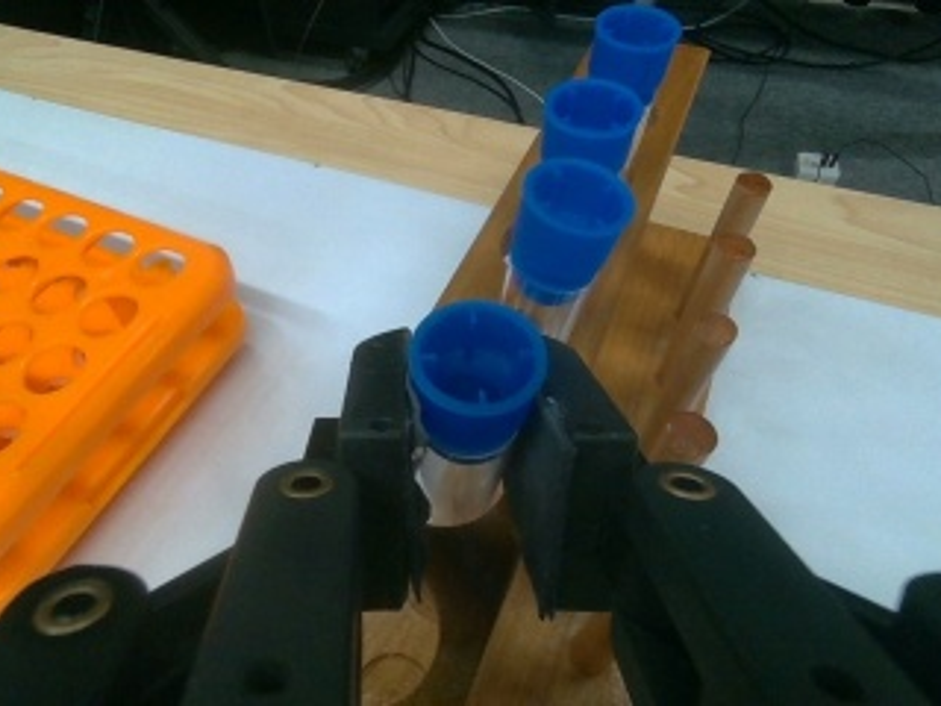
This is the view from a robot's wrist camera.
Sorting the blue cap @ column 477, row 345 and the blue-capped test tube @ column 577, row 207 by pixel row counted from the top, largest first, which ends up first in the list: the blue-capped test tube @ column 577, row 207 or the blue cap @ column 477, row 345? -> the blue cap
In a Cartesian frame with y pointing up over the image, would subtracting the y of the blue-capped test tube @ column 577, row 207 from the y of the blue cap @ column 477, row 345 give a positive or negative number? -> negative
